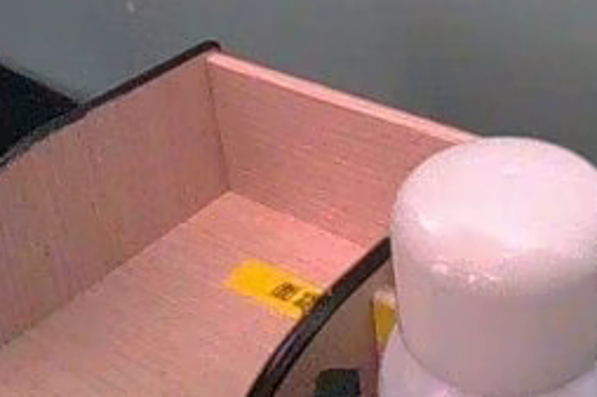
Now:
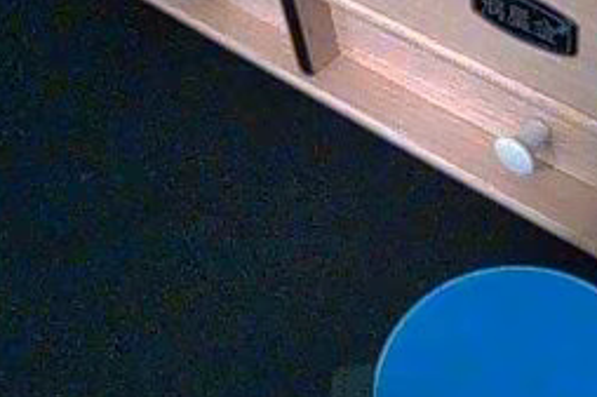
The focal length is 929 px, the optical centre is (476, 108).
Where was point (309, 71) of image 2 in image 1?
out of view
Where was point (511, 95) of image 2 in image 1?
out of view
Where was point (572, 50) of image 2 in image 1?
out of view
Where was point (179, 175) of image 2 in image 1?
out of view
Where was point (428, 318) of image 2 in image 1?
out of view
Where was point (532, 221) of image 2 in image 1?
out of view
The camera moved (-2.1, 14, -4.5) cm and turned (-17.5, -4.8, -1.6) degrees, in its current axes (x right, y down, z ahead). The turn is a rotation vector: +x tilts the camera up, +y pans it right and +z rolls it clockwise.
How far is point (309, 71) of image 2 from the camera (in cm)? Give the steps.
Same point in image 1: out of view, so can't triangulate
Estimated depth ≈ 29.0 cm
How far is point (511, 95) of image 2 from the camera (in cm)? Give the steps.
Same point in image 1: out of view, so can't triangulate
Estimated depth ≈ 24.0 cm
